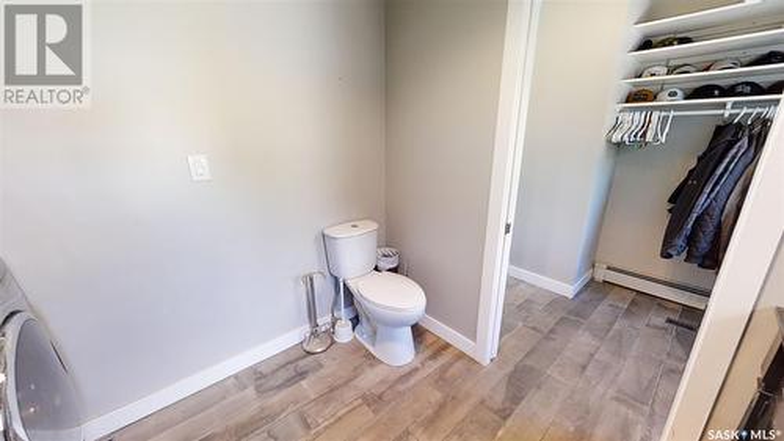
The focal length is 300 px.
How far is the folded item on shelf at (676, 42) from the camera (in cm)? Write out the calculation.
Endpoints: (652, 46), (693, 39)
Real size ≈ 27.4 cm
Size in pixels = √((693 − 652)² + (46 − 39)²) = 42 px
Distance from the camera = focal length × real size ÷ size in pixels = 300 × 27.4 ÷ 42 = 195.7 cm
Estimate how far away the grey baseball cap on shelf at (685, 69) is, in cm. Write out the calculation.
Endpoints: (669, 71), (697, 69)
Real size ≈ 18.6 cm
Size in pixels = √((697 − 669)² + (71 − 69)²) = 28 px
Distance from the camera = focal length × real size ÷ size in pixels = 300 × 18.6 ÷ 28 = 199.3 cm
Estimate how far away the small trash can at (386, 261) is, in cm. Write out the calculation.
Endpoints: (388, 247), (388, 271)
Real size ≈ 16.8 cm
Size in pixels = 271 − 247 = 24 px
Distance from the camera = focal length × real size ÷ size in pixels = 300 × 16.8 ÷ 24 = 210.0 cm
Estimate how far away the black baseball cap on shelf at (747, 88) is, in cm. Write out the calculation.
Endpoints: (726, 90), (764, 88)
Real size ≈ 22.7 cm
Size in pixels = √((764 − 726)² + (90 − 88)²) = 38 px
Distance from the camera = focal length × real size ÷ size in pixels = 300 × 22.7 ÷ 38 = 179.2 cm
